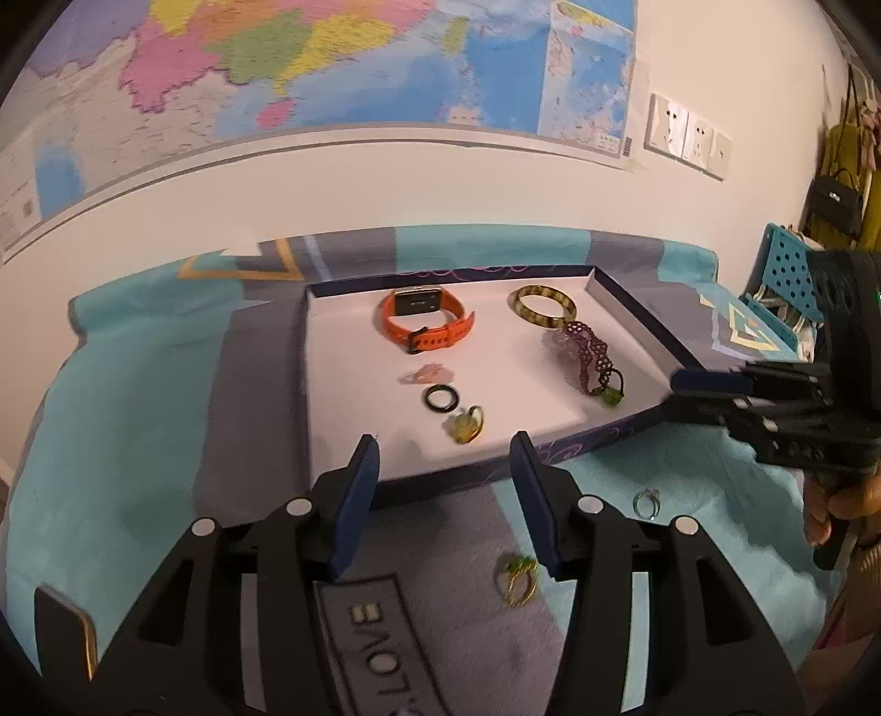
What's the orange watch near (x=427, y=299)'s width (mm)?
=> 69mm.
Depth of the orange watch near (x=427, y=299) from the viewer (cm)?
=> 28.1cm.
